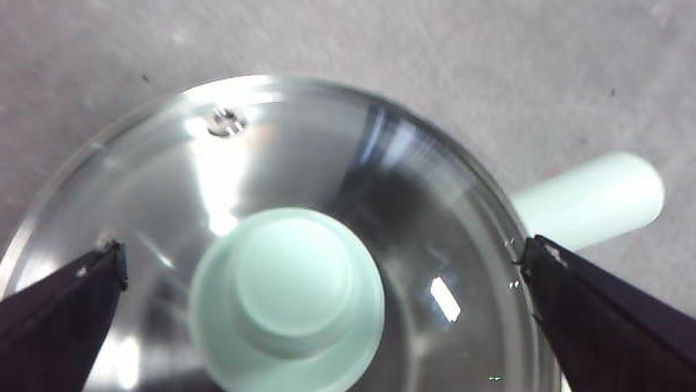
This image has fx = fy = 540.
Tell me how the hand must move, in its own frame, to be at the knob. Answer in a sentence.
Measured from the fingertips in the gripper frame, the knob lies 9mm to the left, 6mm down and 9mm back.

